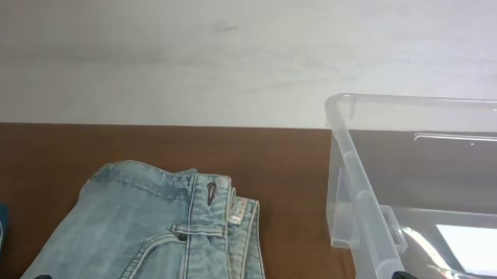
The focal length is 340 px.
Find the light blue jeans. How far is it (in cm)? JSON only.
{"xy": [151, 263], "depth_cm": 29.1}
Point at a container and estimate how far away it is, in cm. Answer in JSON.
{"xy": [444, 193], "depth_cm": 38.5}
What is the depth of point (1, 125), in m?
0.648
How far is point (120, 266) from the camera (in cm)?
28.6
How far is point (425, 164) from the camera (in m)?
0.371
